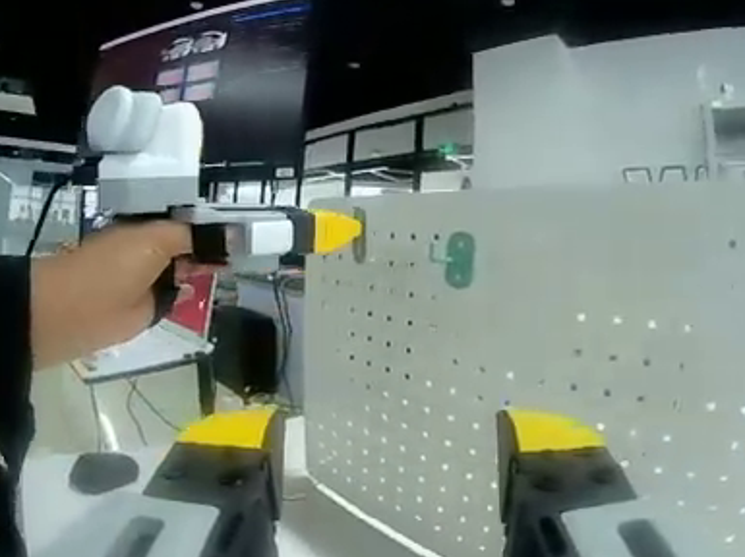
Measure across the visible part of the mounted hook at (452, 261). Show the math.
Real span ~ 4.4 cm
Opposite edges: (452, 233), (452, 287)
Span in the image = 287 - 233 = 54 px
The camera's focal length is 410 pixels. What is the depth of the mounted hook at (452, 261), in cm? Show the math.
Depth = focal length * real span / span in the image = 410 * 4.4 / 54 = 33.4 cm
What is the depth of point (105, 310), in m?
0.195
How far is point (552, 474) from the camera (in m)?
0.059
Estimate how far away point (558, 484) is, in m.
0.056
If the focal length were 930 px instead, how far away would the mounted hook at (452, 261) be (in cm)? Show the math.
Depth = focal length * real span / span in the image = 930 * 4.4 / 54 = 75.8 cm
